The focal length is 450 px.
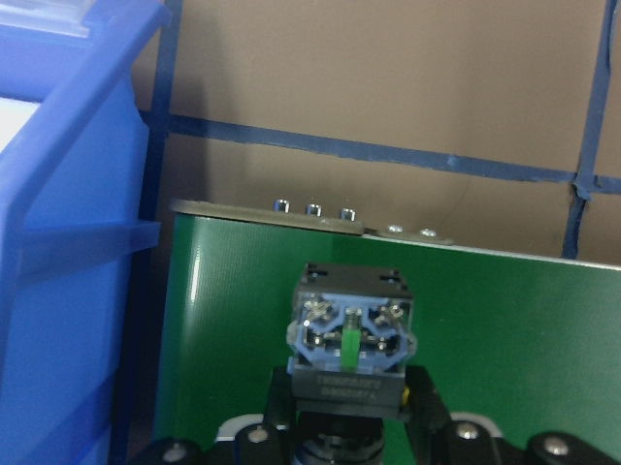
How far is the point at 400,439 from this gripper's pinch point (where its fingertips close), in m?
0.05

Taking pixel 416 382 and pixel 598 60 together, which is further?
pixel 598 60

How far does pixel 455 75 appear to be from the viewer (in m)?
0.25

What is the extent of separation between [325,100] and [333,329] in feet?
0.51

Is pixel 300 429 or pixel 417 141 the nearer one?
pixel 300 429

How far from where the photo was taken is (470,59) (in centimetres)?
25.4

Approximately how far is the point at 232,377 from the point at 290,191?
110mm

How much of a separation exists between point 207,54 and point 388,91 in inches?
4.04

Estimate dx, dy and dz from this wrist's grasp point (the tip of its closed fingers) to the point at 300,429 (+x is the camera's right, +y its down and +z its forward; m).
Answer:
(-0.016, 0.004, -0.020)

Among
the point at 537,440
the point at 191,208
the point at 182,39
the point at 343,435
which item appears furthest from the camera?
the point at 182,39

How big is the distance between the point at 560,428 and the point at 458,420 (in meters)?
0.11

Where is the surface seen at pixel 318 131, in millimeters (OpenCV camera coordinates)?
(3, -58, 253)

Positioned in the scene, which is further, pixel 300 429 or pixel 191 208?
pixel 191 208

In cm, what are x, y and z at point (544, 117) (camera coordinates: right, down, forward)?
(13.3, -6.7, 25.7)

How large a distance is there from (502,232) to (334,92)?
125 mm

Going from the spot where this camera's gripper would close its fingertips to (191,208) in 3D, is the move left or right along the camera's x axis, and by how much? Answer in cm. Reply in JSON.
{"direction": "left", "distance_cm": 6.1}

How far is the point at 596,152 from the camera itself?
10.20 inches

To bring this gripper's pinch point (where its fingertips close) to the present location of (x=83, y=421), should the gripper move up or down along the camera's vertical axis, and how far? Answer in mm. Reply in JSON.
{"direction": "down", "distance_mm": 29}

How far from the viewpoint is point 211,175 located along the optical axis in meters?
0.25

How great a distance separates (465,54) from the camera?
253 millimetres

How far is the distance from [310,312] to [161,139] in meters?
0.16

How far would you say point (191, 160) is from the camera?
0.821 feet

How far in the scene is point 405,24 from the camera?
251mm

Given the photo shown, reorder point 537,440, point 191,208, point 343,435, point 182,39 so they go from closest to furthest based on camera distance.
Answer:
point 537,440 → point 343,435 → point 191,208 → point 182,39

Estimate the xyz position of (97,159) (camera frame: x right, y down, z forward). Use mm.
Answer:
(-87, -30, 181)

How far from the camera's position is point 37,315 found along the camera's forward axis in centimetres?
14.5

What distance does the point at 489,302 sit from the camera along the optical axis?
7.37 inches
